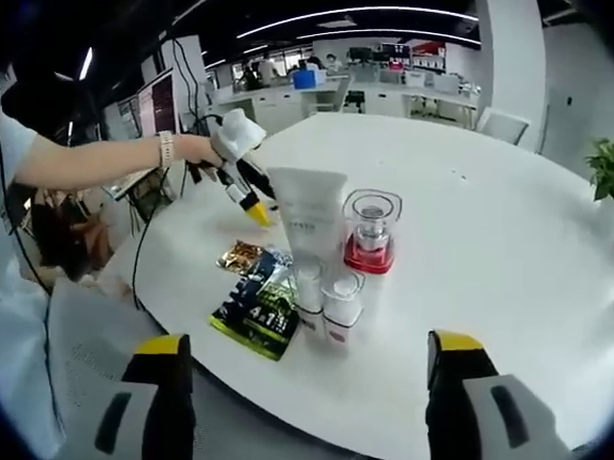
Prompt: How far does the spot at (350, 349) lie from the point of view of this shot?
Response: 22.3 cm

Prompt: closer one? the spot at (224, 249) / the spot at (335, 325)
Response: The spot at (335, 325)

Prompt: Which of the spot at (219, 109) or the spot at (175, 143) is the shorter distance from the camera?
Response: The spot at (175, 143)

Prompt: What's the difference between how far the spot at (274, 117) is and how far the spot at (255, 239) is from the camera?
Response: 228.5 cm

Prompt: How far is the spot at (274, 117) from the spot at (255, 239)?
Response: 274.8 cm

Prompt: How long would a straight line from the spot at (175, 143) to the spot at (335, 325) be?
Response: 34.8 cm

